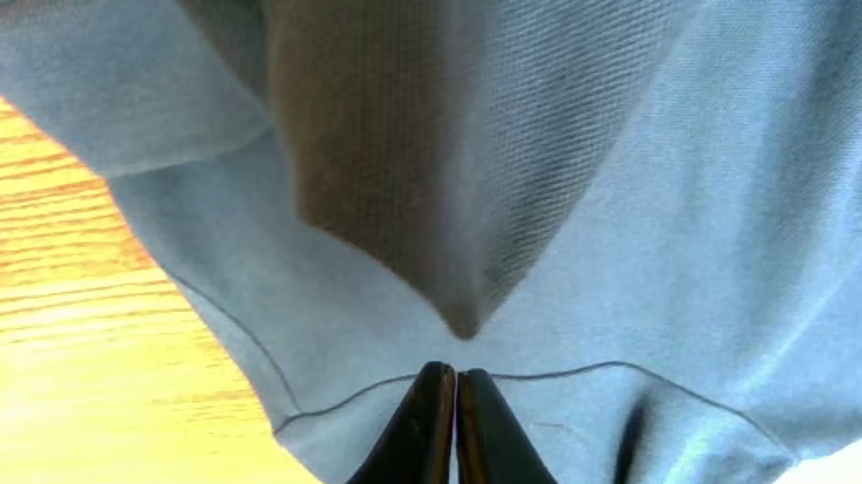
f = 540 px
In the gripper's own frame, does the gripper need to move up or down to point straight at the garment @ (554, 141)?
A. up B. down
A. up
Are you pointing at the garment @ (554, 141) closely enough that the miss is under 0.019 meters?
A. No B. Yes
A. No
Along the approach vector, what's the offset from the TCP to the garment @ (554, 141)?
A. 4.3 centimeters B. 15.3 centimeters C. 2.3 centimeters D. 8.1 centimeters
A. 4.3 centimeters
